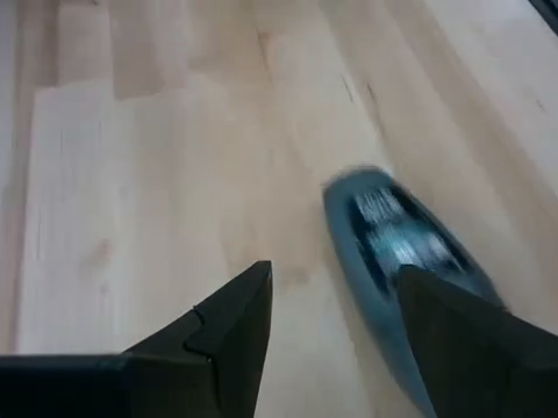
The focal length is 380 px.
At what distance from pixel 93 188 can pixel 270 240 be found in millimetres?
90

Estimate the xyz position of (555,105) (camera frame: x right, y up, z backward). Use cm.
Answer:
(15.5, 5.9, -20.1)

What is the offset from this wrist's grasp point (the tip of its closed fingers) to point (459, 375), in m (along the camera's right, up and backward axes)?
(0.019, -0.013, 0.037)

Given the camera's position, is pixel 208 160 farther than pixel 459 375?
Yes

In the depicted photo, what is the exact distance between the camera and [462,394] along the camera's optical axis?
7.1 centimetres

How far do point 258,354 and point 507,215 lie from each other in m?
0.14

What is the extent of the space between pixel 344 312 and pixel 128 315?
0.290ft

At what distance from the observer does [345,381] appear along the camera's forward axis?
0.14 m

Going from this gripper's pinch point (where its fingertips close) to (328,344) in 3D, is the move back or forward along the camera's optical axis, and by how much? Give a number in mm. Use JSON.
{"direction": "forward", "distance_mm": 39}

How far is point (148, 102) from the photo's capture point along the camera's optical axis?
8.25 inches

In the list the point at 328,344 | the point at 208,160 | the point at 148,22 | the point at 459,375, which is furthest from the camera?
the point at 148,22

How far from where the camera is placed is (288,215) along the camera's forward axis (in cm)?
17.5

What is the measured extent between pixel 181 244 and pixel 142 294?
2.6cm

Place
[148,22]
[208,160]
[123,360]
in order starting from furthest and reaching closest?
1. [148,22]
2. [208,160]
3. [123,360]

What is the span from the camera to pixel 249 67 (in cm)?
22.0

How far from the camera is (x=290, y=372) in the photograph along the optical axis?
0.472 feet

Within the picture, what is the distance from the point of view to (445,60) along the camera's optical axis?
21.9cm

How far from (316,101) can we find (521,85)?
0.12 m

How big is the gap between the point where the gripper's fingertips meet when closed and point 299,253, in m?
0.06

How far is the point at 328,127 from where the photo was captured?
7.81 inches

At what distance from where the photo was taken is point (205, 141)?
0.644ft

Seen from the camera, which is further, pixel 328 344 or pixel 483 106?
pixel 483 106

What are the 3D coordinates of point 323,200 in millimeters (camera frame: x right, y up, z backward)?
(20, 4, -163)

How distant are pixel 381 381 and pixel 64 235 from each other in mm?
150

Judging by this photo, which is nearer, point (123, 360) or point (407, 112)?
point (123, 360)

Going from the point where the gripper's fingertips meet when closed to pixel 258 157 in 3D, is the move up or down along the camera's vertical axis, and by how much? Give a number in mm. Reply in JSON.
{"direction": "up", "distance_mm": 46}

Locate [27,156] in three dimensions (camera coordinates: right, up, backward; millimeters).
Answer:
(-126, 26, -195)
